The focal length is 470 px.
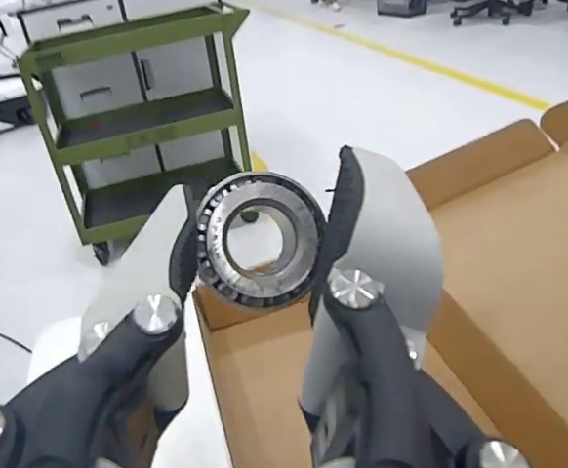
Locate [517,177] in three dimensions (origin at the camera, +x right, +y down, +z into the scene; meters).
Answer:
(0.240, -0.059, 0.502)

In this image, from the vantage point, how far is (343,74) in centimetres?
310.1

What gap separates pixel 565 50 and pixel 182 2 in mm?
2455

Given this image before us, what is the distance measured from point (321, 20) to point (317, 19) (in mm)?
119

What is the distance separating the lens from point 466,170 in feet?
1.644

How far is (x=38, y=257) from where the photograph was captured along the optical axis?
1755 mm

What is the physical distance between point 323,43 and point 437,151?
85.10 inches

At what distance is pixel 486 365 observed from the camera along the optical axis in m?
0.394

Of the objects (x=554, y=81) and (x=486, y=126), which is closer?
(x=486, y=126)

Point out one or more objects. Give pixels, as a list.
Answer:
- metal bearing (263, 253)

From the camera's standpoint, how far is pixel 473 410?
1.342ft

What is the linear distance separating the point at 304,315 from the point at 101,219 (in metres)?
1.359

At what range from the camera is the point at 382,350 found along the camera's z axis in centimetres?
8.2

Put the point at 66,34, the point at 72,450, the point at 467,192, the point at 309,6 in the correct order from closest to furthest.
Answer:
1. the point at 72,450
2. the point at 467,192
3. the point at 66,34
4. the point at 309,6

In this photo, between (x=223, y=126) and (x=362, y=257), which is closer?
(x=362, y=257)

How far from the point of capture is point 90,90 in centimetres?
161.8

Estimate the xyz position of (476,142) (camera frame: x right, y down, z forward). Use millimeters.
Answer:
(196, -95, 496)

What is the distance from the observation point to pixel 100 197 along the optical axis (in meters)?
1.806
